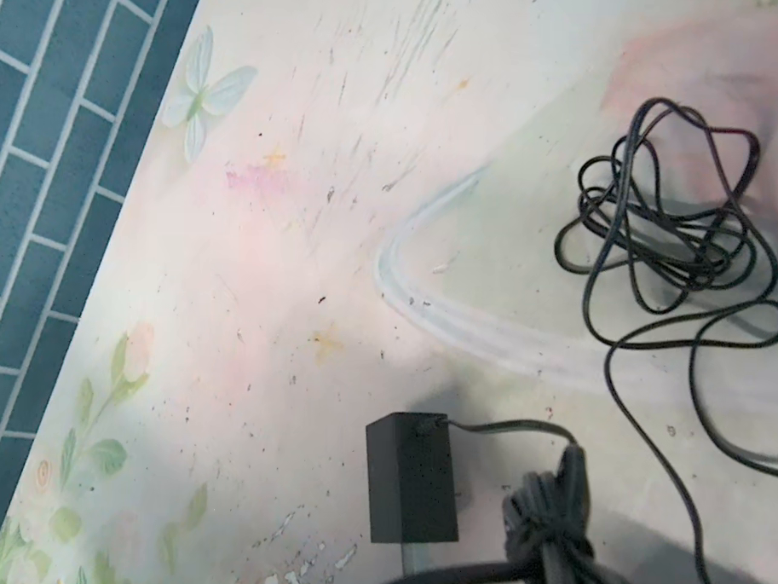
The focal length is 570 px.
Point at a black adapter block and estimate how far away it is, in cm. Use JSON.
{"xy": [409, 443], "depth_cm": 24.4}
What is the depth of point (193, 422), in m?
0.387
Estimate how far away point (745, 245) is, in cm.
19.7
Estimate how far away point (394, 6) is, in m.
0.343
